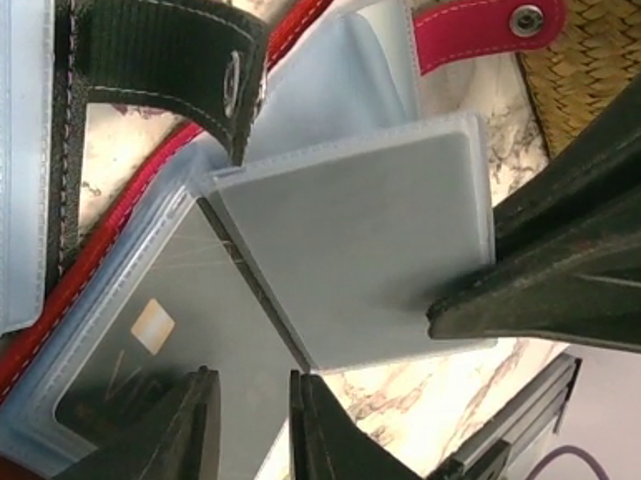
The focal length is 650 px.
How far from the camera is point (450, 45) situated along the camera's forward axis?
208mm

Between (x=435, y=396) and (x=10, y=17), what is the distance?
0.298m

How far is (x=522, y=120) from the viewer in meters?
0.329

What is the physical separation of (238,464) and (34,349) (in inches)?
3.15

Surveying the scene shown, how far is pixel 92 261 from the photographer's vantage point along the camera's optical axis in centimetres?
12.2

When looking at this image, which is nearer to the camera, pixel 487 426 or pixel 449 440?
pixel 449 440

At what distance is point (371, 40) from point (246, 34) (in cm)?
7.7

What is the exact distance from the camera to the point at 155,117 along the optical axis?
13.5 cm

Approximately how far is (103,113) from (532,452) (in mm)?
640

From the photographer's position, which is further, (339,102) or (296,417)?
(339,102)

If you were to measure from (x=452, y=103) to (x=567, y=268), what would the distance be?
11.5cm

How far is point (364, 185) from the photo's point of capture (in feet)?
0.447

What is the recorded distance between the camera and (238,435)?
17.2 cm

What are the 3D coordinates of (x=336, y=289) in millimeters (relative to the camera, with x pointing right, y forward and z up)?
(4, 162, -13)

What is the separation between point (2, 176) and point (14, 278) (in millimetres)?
17

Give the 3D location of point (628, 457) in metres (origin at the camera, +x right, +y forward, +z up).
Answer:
(0.323, 0.678, -0.228)

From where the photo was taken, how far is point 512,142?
0.325 metres

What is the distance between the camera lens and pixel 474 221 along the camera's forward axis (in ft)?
0.486

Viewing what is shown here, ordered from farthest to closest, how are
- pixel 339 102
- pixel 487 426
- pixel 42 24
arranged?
1. pixel 487 426
2. pixel 339 102
3. pixel 42 24

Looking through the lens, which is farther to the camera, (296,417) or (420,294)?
(420,294)

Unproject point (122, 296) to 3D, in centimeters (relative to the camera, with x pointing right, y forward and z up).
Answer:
(-3.8, 12.3, -1.1)

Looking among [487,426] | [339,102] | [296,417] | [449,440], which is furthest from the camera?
[487,426]

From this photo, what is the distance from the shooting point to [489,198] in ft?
0.476
